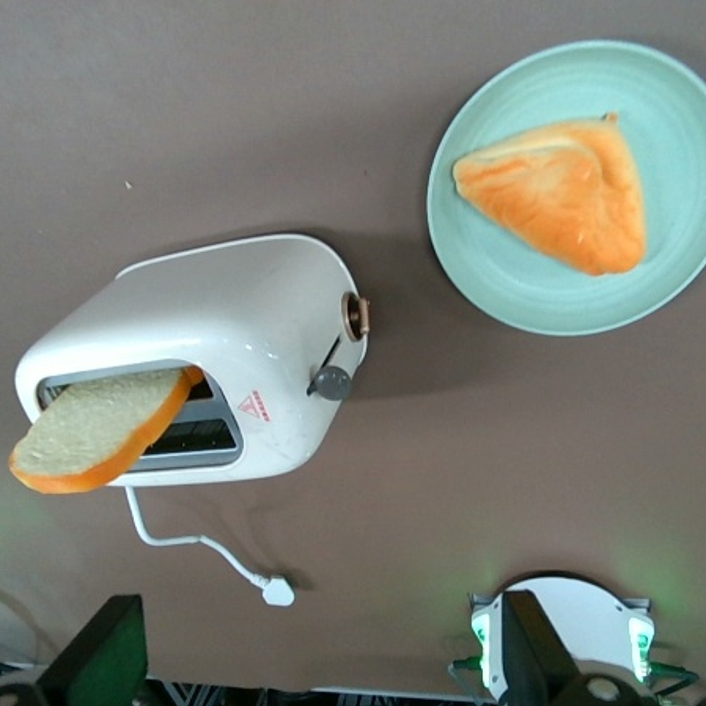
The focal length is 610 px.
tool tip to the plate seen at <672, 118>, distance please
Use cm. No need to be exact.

About 38 centimetres.

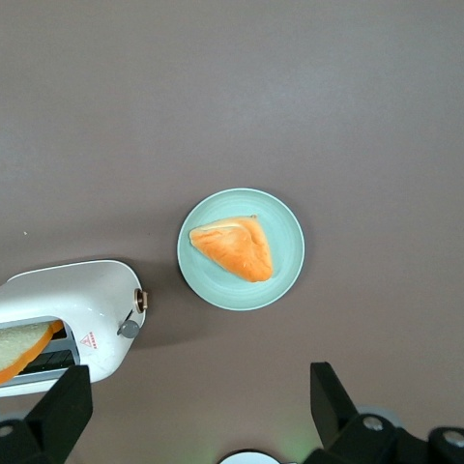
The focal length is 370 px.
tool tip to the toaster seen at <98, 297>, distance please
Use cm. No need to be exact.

About 36 centimetres.

